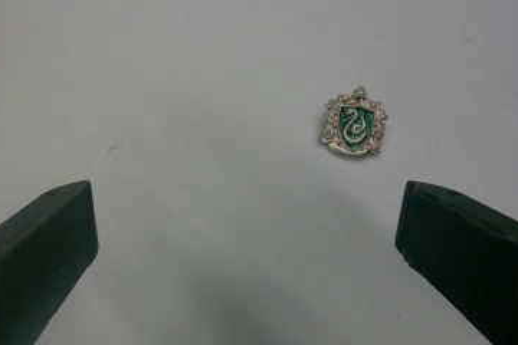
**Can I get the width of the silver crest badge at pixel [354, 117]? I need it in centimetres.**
About 3.0 cm.

